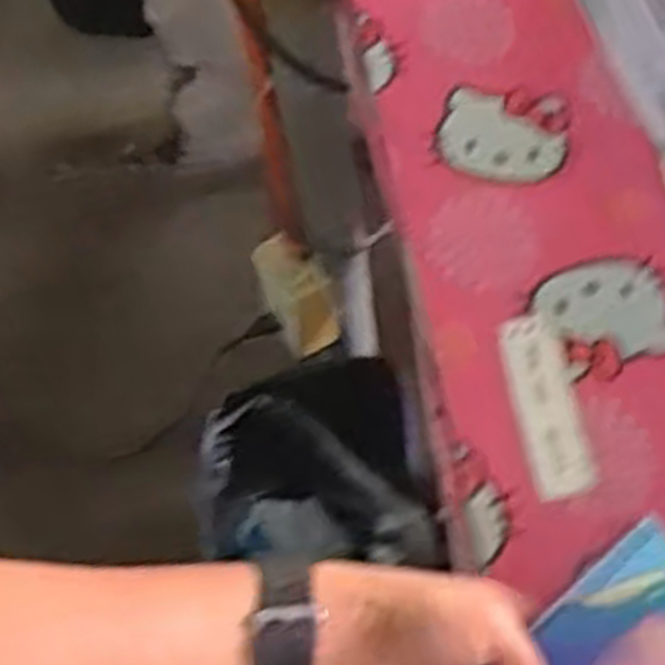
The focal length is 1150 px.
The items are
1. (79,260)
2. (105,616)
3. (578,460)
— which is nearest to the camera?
(105,616)

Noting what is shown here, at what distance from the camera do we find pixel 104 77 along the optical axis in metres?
1.990

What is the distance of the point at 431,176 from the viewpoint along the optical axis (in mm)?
690

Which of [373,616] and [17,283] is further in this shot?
[17,283]

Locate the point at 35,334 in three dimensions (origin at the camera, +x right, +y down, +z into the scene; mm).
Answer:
(-438, 4, 1801)

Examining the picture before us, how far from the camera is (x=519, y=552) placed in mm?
567

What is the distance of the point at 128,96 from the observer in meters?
1.936

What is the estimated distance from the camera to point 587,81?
0.710 metres

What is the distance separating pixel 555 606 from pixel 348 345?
74.7cm

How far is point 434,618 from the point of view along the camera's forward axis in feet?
1.499

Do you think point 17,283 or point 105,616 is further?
point 17,283

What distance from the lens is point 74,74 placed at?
201.6 centimetres

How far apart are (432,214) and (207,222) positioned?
1110 millimetres

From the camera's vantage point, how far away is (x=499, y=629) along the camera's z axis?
46.2 cm

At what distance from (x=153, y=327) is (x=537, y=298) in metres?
1.201

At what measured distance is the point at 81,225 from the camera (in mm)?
1813

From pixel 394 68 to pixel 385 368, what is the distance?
51.8 cm

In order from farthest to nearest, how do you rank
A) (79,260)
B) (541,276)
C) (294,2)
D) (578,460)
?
(79,260) > (294,2) > (541,276) > (578,460)

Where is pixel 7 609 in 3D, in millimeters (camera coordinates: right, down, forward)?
(-118, 102, 441)

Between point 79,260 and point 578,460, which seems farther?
point 79,260

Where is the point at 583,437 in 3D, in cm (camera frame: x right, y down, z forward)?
(13.3, 5.6, 59.7)

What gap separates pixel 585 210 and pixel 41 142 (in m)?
1.365

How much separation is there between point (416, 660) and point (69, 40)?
1.727 m
